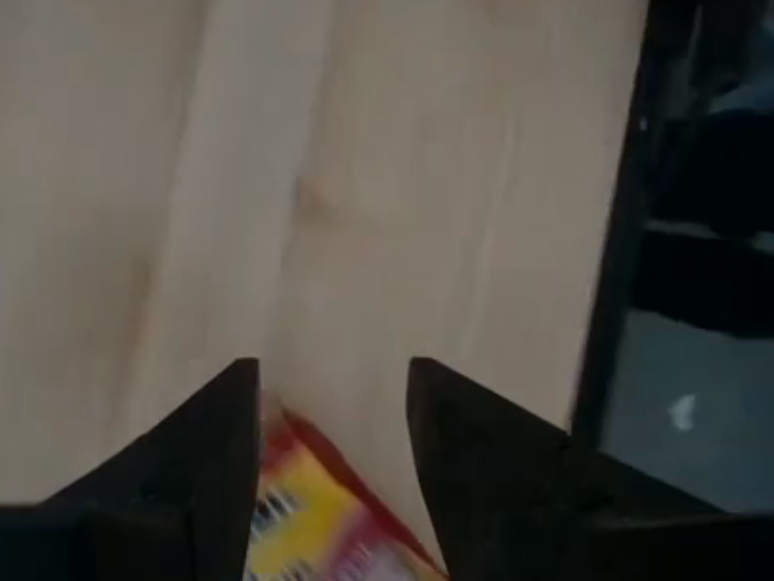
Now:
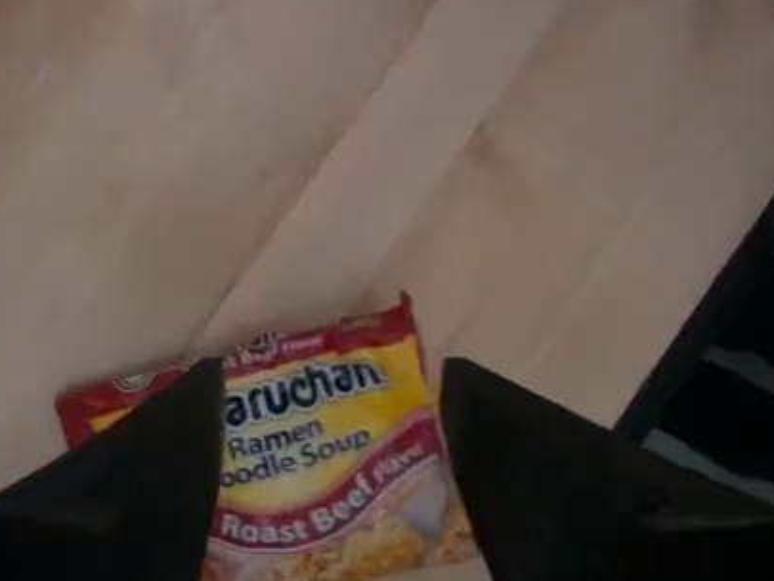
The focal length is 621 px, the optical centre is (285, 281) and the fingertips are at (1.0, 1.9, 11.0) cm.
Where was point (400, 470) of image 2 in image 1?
out of view
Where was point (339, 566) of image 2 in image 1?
out of view
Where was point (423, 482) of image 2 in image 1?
[382, 579]
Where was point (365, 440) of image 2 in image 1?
[311, 569]
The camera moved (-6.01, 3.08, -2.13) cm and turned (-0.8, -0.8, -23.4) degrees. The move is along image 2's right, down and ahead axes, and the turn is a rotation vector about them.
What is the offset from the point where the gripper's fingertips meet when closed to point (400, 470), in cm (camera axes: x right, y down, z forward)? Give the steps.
Same point in image 1: out of view, so can't triangulate
Depth by eye: about 23.9 cm
Right of the camera = (x - centre x) * depth / focal length = (400 - 285) * 23.9 / 621 = 4.4 cm
Down from the camera = (y - centre y) * depth / focal length = (470 - 281) * 23.9 / 621 = 7.3 cm
Offset = (right, down, depth) - fingertips = (4.4, 7.3, 23.9) - (1.0, 1.9, 11.0) = (3.4, 5.4, 12.9) cm
Would the fingertips close on that exact spot? no
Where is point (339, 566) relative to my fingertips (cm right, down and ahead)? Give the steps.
Same point in image 1: out of view, so can't triangulate
Depth by eye: about 23.9 cm
Right of the camera = (x - centre x) * depth / focal length = (339 - 285) * 23.9 / 621 = 2.1 cm
Down from the camera = (y - centre y) * depth / focal length = (566 - 281) * 23.9 / 621 = 11.0 cm
Offset = (right, down, depth) - fingertips = (2.1, 11.0, 23.9) - (1.0, 1.9, 11.0) = (1.1, 9.1, 12.9) cm
Would the fingertips close on that exact spot? no
